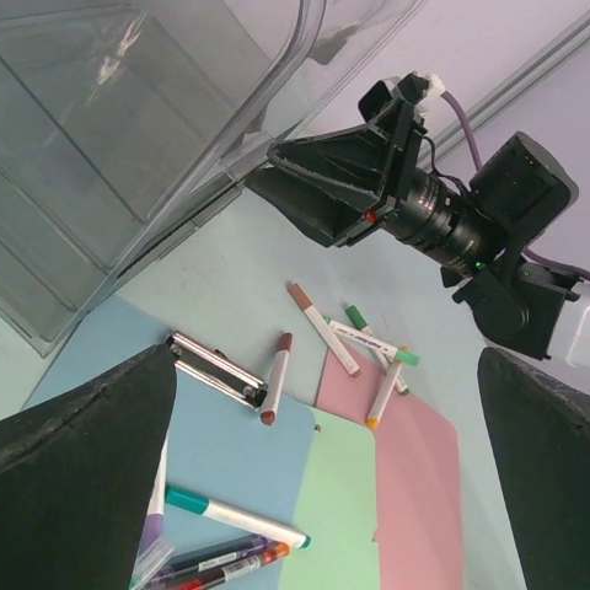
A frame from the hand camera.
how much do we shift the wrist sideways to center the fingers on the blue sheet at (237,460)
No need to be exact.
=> left by 7 cm
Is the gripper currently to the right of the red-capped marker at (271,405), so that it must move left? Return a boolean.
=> true
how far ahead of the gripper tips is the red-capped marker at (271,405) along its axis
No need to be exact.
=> 13 cm
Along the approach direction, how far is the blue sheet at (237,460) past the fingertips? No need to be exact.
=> 9 cm
